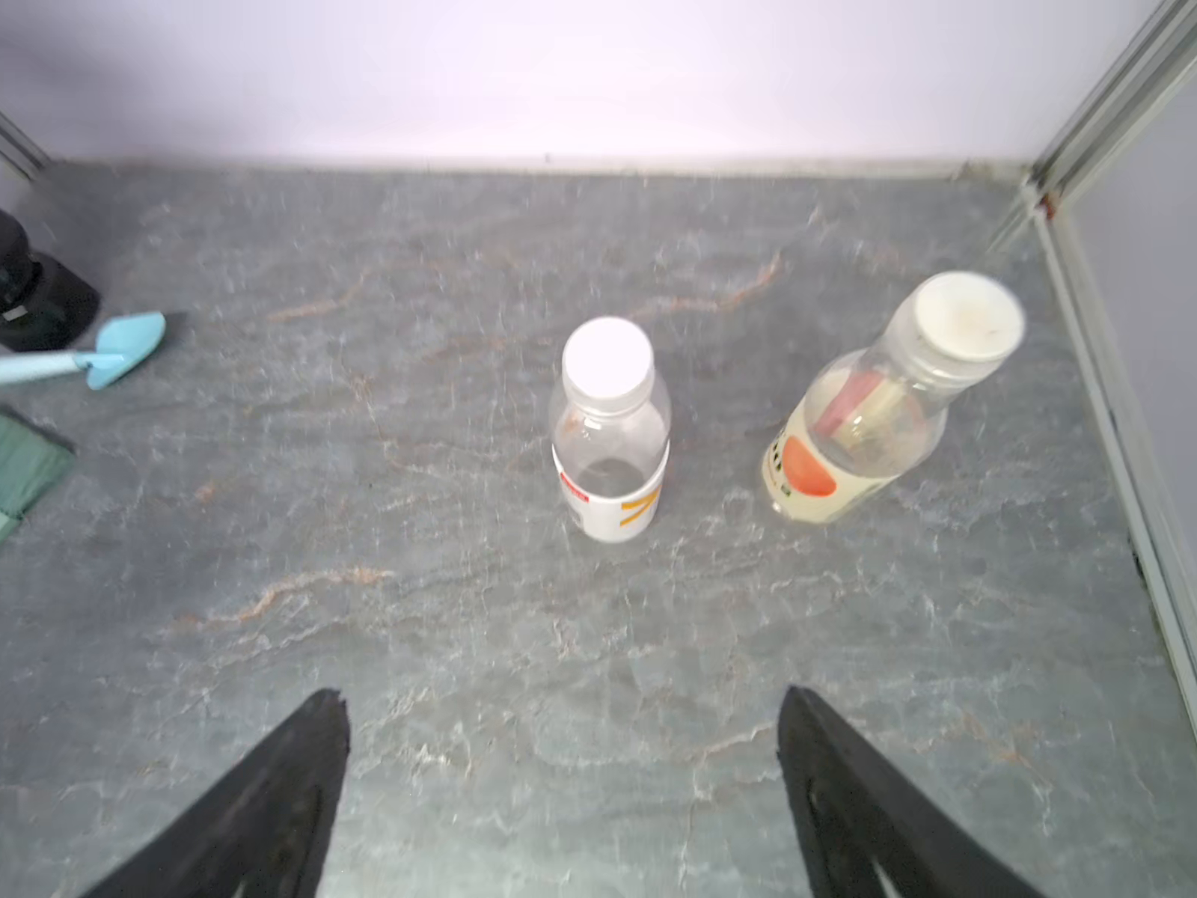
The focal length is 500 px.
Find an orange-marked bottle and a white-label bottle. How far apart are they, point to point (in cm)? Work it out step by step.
Orange-marked bottle: at (847, 436), depth ≈ 25.7 cm
White-label bottle: at (610, 459), depth ≈ 24.7 cm
Difference in the image plane ≈ 12.2 cm
Depth difference = 25.7 − 24.7 = 1.0 cm
Straight-line distance = √(difference in the image plane² + depth difference²) = √(12.2² + 1.0²) = 12.2 cm
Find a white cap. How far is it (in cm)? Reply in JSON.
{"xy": [970, 316], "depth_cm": 19.5}
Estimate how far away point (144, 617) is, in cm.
38.5
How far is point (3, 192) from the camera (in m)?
0.618
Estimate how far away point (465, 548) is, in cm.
38.2
